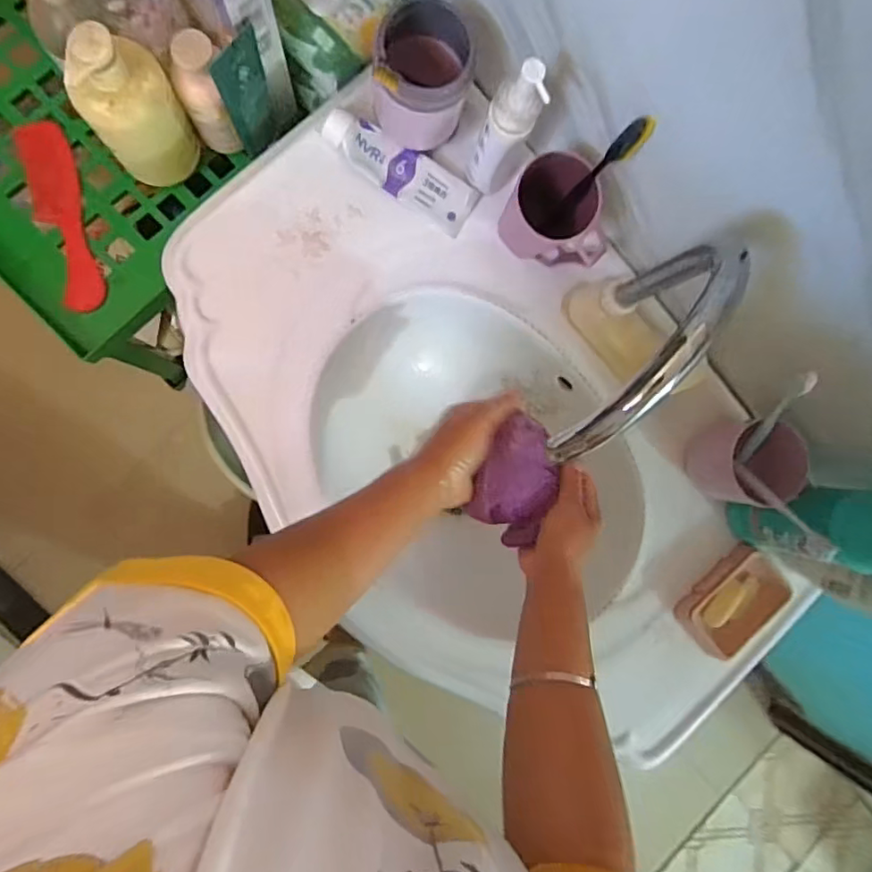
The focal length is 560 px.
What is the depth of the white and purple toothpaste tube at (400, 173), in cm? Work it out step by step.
Endpoints: (324, 120), (469, 217)
Real span ~ 17.9 cm
Span in pixels = sqrt((469 - 324)**2 + (217 - 120)**2) = 174 px
Distance from the camera = focal length * real span / span in pixels = 560 * 17.9 / 174 = 57.6 cm
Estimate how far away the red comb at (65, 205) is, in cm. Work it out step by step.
Endpoints: (36, 121), (86, 313)
Real span ~ 22.2 cm
Span in pixels = sqrt((86 - 36)**2 + (313 - 121)**2) = 198 px
Distance from the camera = focal length * real span / span in pixels = 560 * 22.2 / 198 = 62.8 cm
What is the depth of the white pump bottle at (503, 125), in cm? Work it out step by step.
Endpoints: (544, 62), (470, 184)
Real span ~ 13.1 cm
Span in pixels = sqrt((544 - 470)**2 + (184 - 62)**2) = 143 px
Distance from the camera = focal length * real span / span in pixels = 560 * 13.1 / 143 = 51.3 cm
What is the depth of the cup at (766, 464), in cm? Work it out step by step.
Endpoints: (682, 462), (809, 462)
Real span ~ 13.2 cm
Span in pixels = 809 - 682 = 127 px
Distance from the camera = focal length * real span / span in pixels = 560 * 13.2 / 127 = 58.2 cm
